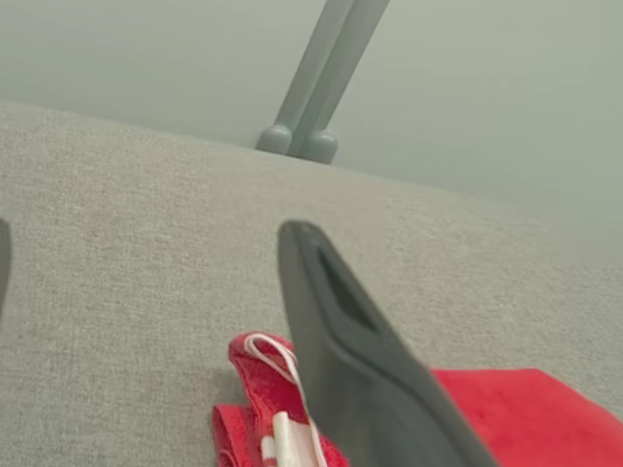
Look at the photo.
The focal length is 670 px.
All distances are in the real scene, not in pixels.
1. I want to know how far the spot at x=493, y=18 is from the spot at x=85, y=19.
Around 441 millimetres.
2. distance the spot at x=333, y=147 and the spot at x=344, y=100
Around 63 millimetres.
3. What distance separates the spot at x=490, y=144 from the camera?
Around 919 millimetres.
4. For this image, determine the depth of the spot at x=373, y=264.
Around 416 millimetres.
